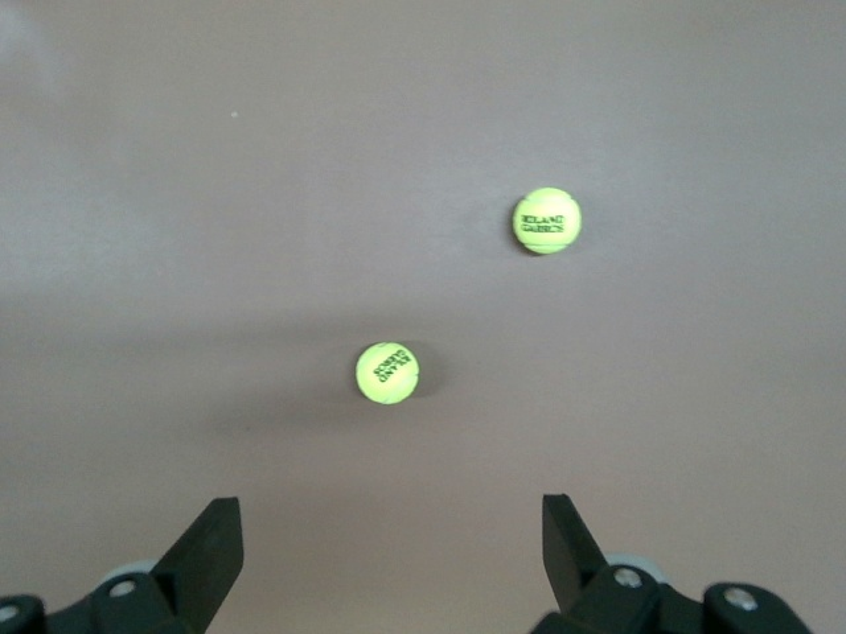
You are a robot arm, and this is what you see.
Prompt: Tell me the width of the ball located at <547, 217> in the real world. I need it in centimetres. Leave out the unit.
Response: 6.8

